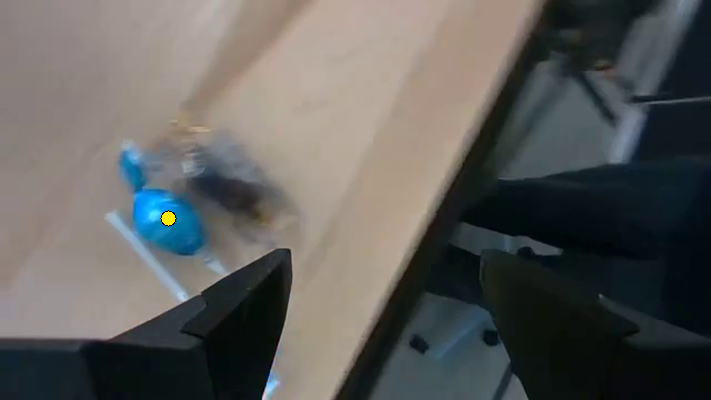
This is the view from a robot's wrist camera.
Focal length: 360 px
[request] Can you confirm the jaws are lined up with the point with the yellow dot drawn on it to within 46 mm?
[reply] No.
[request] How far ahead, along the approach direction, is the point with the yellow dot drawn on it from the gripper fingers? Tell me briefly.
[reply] About 19 mm, forward only.
